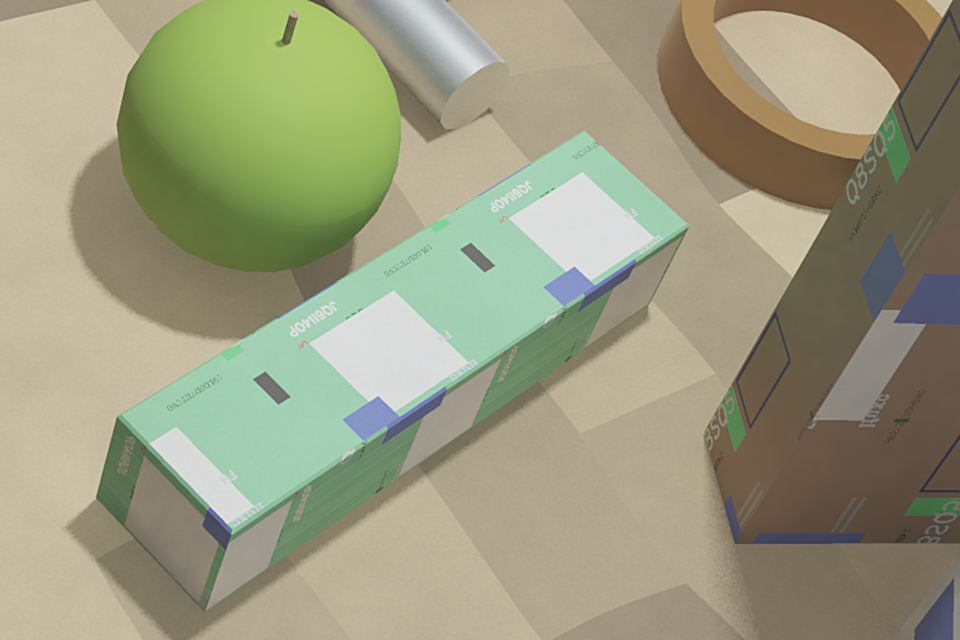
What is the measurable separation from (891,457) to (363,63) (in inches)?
6.87

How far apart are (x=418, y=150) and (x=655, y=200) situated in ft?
0.26

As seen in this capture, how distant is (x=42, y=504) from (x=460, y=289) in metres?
0.12

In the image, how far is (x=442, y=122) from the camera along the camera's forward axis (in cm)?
73.0

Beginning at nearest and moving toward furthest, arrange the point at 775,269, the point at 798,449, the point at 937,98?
1. the point at 937,98
2. the point at 798,449
3. the point at 775,269

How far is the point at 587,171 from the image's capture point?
0.69 m

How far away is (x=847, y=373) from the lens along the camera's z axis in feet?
2.00

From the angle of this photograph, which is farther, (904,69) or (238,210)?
(904,69)

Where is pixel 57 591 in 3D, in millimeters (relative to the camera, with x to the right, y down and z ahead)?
(-104, 67, 605)

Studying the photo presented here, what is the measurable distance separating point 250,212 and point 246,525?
0.09 metres

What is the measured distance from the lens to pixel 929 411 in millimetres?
632

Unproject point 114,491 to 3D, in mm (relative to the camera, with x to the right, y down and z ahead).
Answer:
(-92, 43, 615)

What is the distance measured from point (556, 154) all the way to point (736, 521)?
115mm

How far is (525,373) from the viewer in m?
0.67

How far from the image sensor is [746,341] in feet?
2.36

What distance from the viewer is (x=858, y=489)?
2.156 ft

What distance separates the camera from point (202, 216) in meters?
0.64

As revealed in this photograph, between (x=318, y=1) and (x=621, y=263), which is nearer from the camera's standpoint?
(x=621, y=263)

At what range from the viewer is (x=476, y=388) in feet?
2.12

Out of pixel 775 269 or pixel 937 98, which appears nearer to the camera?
pixel 937 98

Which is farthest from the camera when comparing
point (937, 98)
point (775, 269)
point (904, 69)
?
point (904, 69)

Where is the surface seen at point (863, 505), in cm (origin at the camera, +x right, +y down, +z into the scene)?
(10.4, 5.0, 66.5)

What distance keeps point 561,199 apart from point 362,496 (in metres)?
0.10
